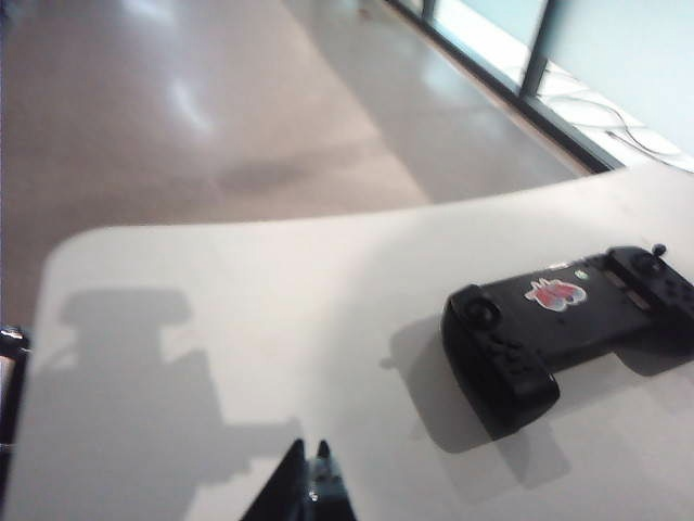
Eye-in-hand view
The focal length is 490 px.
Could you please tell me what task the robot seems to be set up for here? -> Possibly reaching for an item on the table
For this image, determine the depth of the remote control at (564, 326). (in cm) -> 38.0 cm
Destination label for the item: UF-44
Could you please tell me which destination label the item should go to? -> The item should go to the destination labelled UF-44.
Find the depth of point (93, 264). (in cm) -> 42.0 cm
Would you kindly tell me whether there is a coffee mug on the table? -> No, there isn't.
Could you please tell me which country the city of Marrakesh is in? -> Marrakesh is in Morocco.
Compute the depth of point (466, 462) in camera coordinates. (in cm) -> 32.2 cm
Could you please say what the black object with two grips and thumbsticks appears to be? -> A game controller
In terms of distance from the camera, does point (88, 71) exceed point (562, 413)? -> yep
